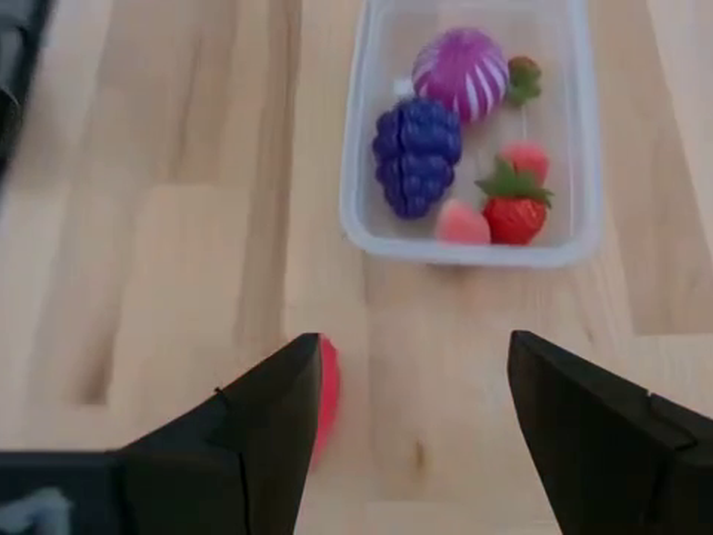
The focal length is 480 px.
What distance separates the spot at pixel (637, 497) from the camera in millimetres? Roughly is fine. 61 mm
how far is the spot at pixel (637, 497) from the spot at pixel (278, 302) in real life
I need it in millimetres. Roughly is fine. 221 mm
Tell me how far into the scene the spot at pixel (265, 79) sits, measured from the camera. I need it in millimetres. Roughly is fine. 319 mm
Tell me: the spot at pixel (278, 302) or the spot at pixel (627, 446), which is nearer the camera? The spot at pixel (627, 446)
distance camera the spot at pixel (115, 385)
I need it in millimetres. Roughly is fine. 259 mm
